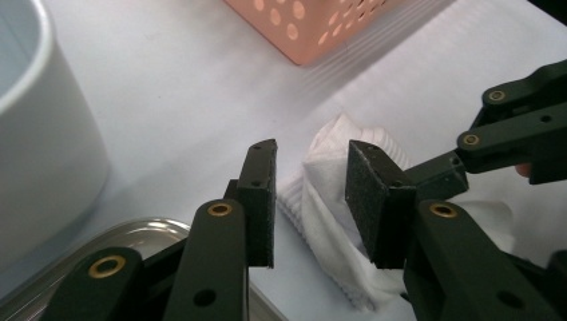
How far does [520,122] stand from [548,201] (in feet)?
0.437

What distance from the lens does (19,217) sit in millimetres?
85

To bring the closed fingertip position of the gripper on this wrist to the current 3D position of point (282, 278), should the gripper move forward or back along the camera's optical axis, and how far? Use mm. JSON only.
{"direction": "forward", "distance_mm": 21}

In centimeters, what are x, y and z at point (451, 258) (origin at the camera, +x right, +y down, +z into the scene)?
(3.2, 1.9, 5.5)

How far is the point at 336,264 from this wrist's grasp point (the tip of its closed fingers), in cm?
3.4

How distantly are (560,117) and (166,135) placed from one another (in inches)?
6.63

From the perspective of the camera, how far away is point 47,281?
0.110 meters

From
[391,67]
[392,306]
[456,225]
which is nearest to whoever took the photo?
[456,225]

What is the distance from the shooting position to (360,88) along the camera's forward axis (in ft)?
0.664

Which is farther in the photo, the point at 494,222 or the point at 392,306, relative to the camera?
the point at 392,306

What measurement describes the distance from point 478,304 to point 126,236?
126 mm

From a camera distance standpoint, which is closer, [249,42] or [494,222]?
[494,222]

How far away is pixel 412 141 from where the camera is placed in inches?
7.57

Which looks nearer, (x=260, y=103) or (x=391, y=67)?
(x=260, y=103)

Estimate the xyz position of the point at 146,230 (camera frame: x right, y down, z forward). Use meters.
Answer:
(-0.060, 0.031, 0.127)

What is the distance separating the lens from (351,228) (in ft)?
0.356

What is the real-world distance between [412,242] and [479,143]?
0.236 feet

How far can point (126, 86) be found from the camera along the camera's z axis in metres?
0.159

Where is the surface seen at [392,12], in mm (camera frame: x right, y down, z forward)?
(98, -130, 255)

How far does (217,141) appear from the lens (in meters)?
0.157

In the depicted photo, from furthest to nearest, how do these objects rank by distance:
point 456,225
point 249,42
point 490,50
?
point 490,50 → point 249,42 → point 456,225

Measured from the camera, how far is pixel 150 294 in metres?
0.062

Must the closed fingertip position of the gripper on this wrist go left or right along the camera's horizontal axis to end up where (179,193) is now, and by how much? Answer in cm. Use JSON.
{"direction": "left", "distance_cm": 6.0}

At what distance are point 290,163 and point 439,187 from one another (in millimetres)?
74

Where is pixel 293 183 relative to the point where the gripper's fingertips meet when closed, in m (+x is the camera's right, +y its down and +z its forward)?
(-0.005, 0.005, 0.032)

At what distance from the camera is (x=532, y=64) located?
0.276 metres

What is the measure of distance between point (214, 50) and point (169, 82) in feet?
0.127
